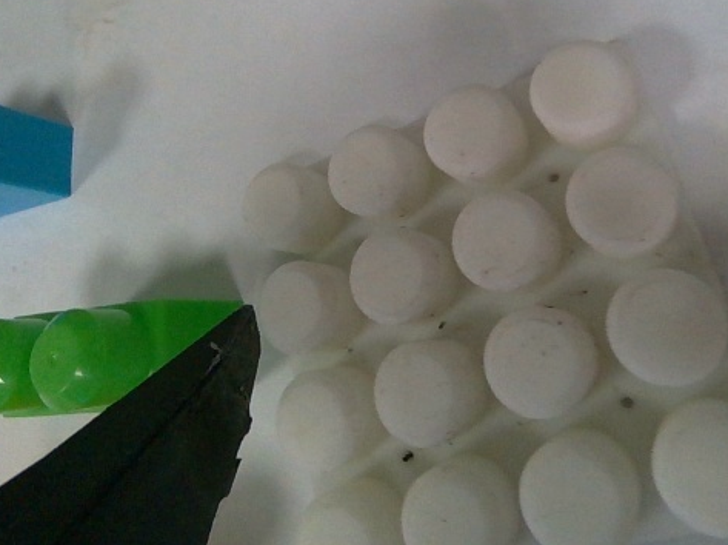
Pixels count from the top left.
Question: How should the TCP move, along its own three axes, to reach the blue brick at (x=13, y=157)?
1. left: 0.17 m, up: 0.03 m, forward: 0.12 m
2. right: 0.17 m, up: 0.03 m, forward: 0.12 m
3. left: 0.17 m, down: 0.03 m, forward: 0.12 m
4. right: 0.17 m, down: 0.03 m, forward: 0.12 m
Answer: 3

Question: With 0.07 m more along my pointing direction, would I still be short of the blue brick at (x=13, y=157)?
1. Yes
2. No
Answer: 1

